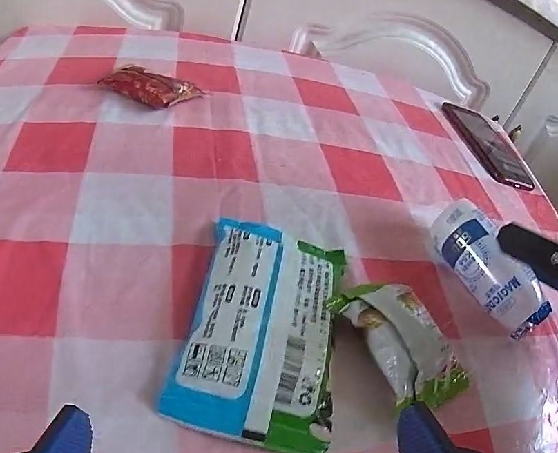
Pixel (x=362, y=44) sits 0.473 m from the camera.
The actual distance between pixel (x=408, y=56) and pixel (x=6, y=157) is close to 0.454 m.
Pixel (x=408, y=56) is more remote from the camera than pixel (x=28, y=444) by 0.356 m.
The distance of pixel (x=155, y=100) from pixel (x=362, y=44) is about 0.287 m.
Looking through the camera, pixel (x=155, y=100) is about 0.299 m away.
The distance between the lens and pixel (x=391, y=274) is 0.255 m.
Seen from the camera, pixel (x=6, y=157) lies at a depth of 0.236 m.
From the lens, pixel (x=3, y=314) is about 0.168 m away.
